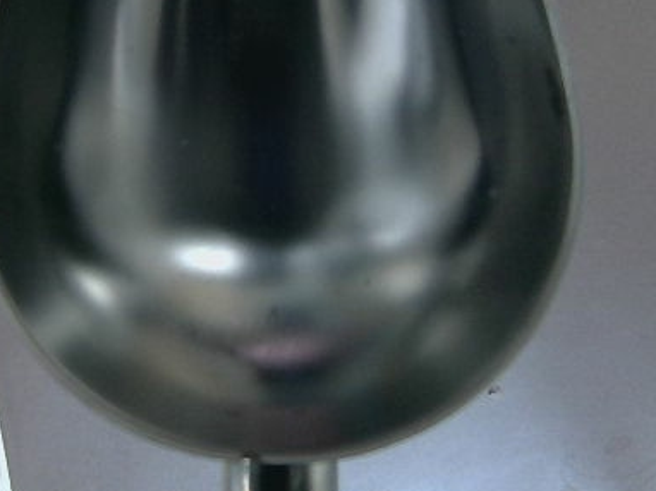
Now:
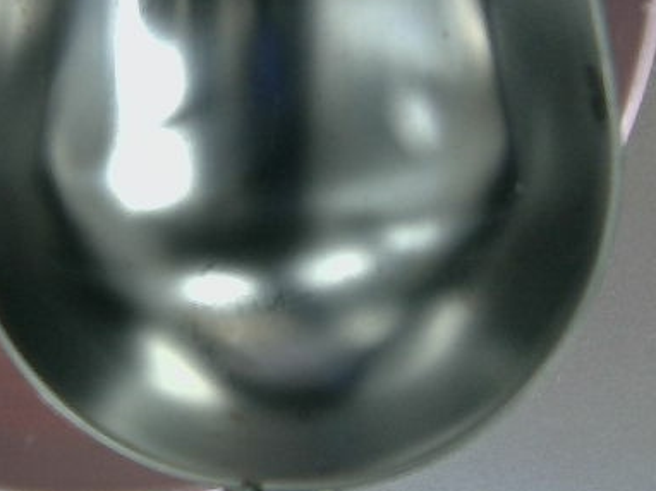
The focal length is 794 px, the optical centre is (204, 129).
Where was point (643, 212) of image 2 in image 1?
out of view
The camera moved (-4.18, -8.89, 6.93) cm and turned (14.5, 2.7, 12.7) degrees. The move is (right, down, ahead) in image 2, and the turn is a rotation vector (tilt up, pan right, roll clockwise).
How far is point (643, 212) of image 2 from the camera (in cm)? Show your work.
Same point in image 1: out of view, so can't triangulate
Depth by eye ≈ 25.8 cm
